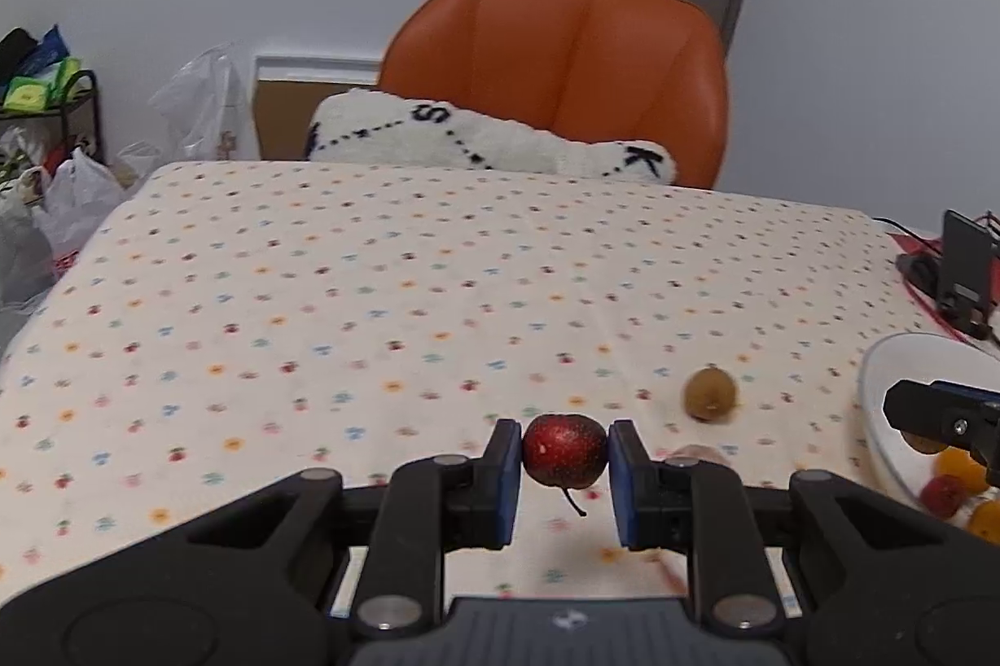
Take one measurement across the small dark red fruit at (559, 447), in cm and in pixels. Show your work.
Physical size ≈ 2.2 cm
Edges: (527, 426), (601, 475)
Size in the image = sqrt((601 - 527)^2 + (475 - 426)^2) = 89 px
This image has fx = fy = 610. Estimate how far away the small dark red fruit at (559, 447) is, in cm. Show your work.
Distance from the camera = focal length * physical size / size in the image = 610 * 2.2 / 89 = 15.1 cm
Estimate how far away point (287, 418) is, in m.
0.246
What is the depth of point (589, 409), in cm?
29.5
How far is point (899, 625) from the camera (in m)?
0.052
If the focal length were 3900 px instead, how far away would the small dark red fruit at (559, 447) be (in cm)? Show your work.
Distance from the camera = focal length * physical size / size in the image = 3900 * 2.2 / 89 = 96.4 cm
